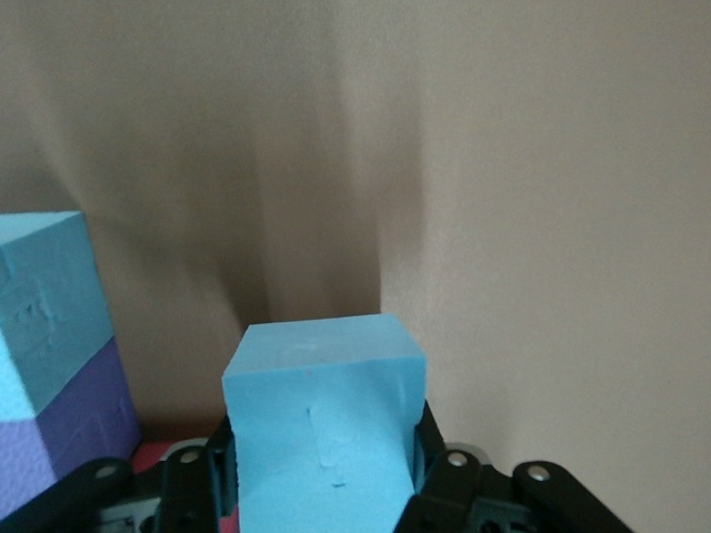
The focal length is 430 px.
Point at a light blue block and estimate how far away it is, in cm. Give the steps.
Location: (324, 394)
Edges: (231, 424), (416, 424)
Apparent size = 416 - 231 = 185 px
Real size ≈ 5.6 cm
Distance from the camera = focal length × real size / apparent size = 430 × 5.6 / 185 = 13.0 cm
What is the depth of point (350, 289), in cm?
20.1
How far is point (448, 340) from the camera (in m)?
0.213
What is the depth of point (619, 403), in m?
0.233
